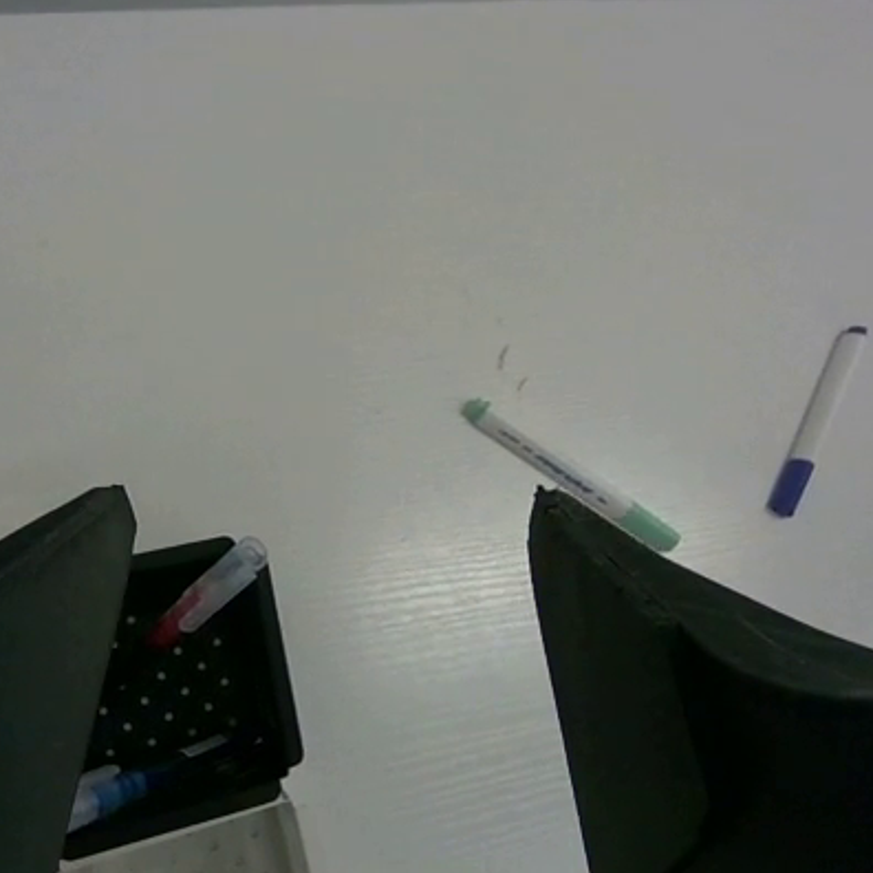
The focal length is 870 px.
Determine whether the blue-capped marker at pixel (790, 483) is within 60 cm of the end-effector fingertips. yes
